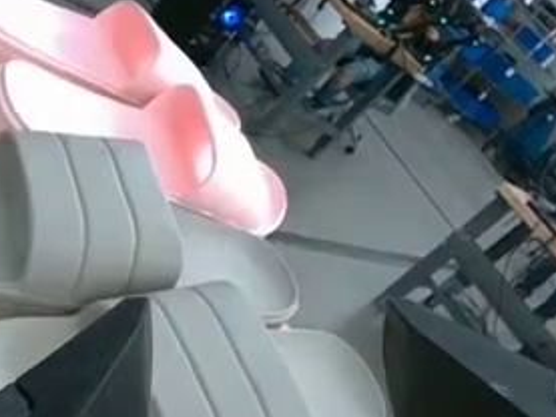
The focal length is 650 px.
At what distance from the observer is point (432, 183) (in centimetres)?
515.4

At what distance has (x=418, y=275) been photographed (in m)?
3.122

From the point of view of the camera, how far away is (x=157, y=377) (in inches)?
9.85

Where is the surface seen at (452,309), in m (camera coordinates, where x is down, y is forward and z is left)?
(0.467, 3.102, -0.797)

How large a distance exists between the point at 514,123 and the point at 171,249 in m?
5.459

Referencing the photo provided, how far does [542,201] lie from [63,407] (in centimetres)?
314.7

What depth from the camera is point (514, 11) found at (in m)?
5.168

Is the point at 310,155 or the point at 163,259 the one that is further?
the point at 310,155

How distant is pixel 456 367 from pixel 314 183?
367.4 cm

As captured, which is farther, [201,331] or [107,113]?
[107,113]

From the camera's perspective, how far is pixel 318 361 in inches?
14.71

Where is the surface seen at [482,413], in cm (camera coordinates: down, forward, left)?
(2.3, 7.5, -2.3)

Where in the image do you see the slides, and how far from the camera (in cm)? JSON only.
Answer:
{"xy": [35, 215], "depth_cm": 26.5}

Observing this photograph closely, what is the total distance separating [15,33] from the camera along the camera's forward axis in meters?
0.411

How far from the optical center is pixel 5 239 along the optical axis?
0.899 ft

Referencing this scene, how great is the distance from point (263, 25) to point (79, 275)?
12.372 feet

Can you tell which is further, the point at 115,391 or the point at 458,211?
the point at 458,211

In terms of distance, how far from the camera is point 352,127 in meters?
4.543
